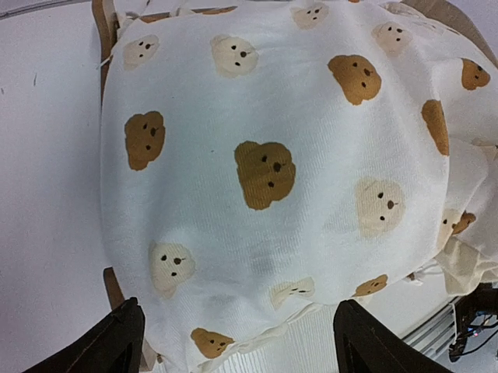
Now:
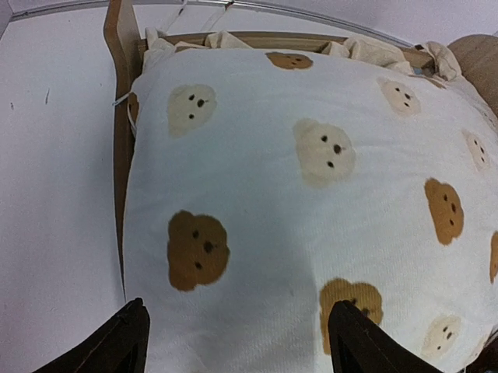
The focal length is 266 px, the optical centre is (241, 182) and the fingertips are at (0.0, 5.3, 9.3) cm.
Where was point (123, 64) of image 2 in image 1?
[106, 34]
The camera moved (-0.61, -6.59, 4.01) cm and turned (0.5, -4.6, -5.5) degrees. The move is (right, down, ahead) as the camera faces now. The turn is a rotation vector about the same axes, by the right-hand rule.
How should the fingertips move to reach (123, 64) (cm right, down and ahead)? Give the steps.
In image 1: (106, 34)
Lens distortion: too large to triangulate
Depth ≈ 20.1 cm
Right of the camera ≈ -10.4 cm
Down from the camera ≈ -10.3 cm
From the fingertips = (right, down, depth) - fingertips = (-10.4, -10.3, 20.1) - (0.0, 5.3, 9.3) = (-10.4, -15.6, 10.8) cm
Would the fingertips close on that exact spot? no
